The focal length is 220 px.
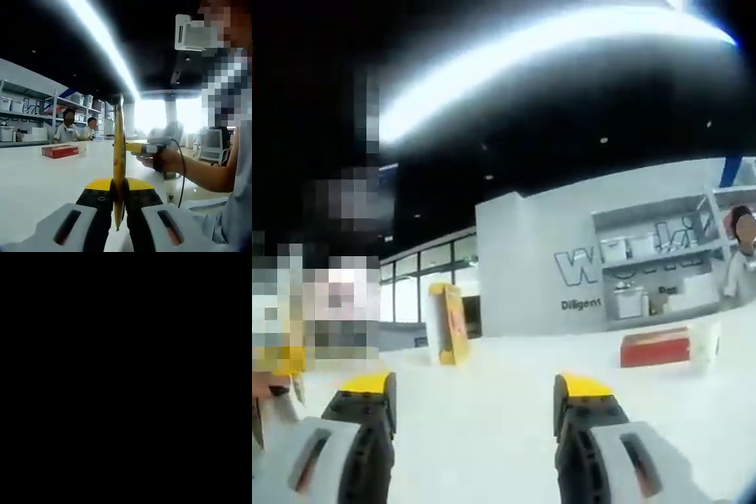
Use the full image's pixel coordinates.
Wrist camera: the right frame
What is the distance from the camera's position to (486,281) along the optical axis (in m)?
3.210

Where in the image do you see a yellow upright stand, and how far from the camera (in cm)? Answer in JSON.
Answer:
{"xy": [449, 323], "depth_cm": 60.2}

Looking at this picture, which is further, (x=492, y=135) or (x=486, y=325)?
(x=486, y=325)

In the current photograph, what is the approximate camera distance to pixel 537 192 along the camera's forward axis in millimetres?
3436

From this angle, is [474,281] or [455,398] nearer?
[455,398]

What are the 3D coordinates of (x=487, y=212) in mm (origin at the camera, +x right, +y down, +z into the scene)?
(-247, -618, 3435)

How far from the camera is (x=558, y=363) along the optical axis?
1.693 ft

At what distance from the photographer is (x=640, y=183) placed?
2577 millimetres

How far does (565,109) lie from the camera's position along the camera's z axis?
6.735ft

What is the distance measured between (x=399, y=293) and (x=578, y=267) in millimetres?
3710

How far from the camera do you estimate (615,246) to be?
7.179ft

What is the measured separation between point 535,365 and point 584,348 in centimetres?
24.0

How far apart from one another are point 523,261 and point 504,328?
0.953 metres

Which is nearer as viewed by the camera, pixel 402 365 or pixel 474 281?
pixel 402 365

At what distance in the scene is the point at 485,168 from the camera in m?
2.905

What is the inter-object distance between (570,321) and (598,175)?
2.137 meters

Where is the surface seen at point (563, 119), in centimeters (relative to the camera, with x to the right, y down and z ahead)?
(73.1, -155.2, 218.9)

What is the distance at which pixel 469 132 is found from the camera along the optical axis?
2.267 meters
